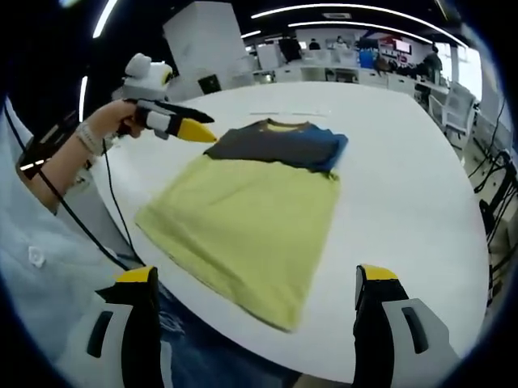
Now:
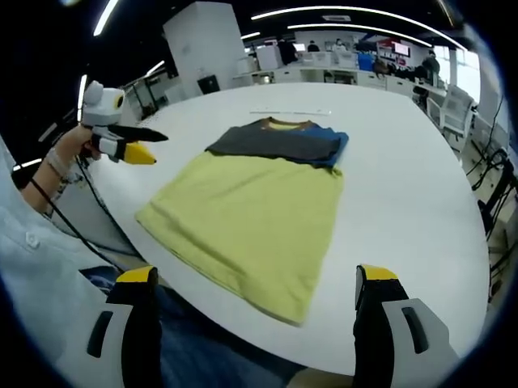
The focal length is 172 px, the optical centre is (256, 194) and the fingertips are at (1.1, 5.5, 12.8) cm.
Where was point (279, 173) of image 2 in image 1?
[276, 177]
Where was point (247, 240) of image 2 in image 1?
[241, 246]
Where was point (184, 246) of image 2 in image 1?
[180, 250]
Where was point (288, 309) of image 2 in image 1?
[280, 315]
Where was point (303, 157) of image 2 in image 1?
[300, 160]
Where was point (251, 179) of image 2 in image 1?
[248, 184]
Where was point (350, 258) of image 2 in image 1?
[343, 264]
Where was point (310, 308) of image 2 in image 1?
[301, 314]
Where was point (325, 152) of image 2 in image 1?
[323, 155]
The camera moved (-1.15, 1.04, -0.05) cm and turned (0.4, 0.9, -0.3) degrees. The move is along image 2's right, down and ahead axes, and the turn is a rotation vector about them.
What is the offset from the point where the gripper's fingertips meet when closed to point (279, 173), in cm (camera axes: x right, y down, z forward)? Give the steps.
Same point in image 1: (276, 177)
Lens distortion: small
Corrected for the turn = (276, 177) rotated by (-0.4, -0.9, 0.3) degrees = (273, 178)
Parallax in x = 273 - 279 = -6 px, too small to triangulate
Depth by eye ≈ 30.9 cm
Right of the camera ≈ 4.3 cm
Down from the camera ≈ -3.8 cm
Offset = (right, down, depth) - fingertips = (4.3, -3.8, 30.9) - (1.1, 5.5, 12.8) = (3.2, -9.3, 18.1) cm
Would closing now pinch that exact spot? no
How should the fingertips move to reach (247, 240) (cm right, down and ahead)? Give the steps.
Same point in image 1: (241, 246)
Lens distortion: small
Corrected for the turn = (241, 246) rotated by (-0.4, -0.9, 0.3) degrees = (238, 247)
Parallax in x = 238 - 247 = -9 px, too small to triangulate
Depth by eye ≈ 22.5 cm
Right of the camera ≈ -1.2 cm
Down from the camera ≈ 6.3 cm
Offset = (right, down, depth) - fingertips = (-1.2, 6.3, 22.5) - (1.1, 5.5, 12.8) = (-2.3, 0.8, 9.7) cm
Would closing now pinch that exact spot? no
